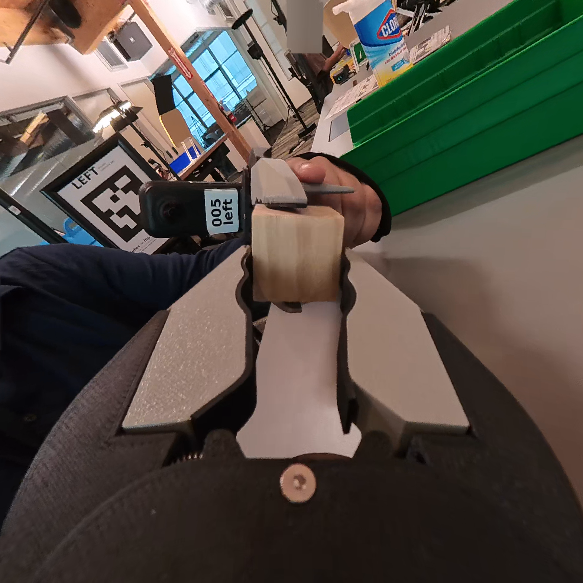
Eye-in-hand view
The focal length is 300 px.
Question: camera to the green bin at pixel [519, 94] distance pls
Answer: 0.253 m

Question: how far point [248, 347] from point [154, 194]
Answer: 0.198 m

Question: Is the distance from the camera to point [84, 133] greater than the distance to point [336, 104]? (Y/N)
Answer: Y

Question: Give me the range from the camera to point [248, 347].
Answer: 0.081 m

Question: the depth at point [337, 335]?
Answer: 0.286 m

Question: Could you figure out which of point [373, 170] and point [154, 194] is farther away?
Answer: Point [373, 170]

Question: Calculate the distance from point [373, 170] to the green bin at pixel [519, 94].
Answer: 0.137 m

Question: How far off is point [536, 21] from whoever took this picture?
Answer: 0.352 m

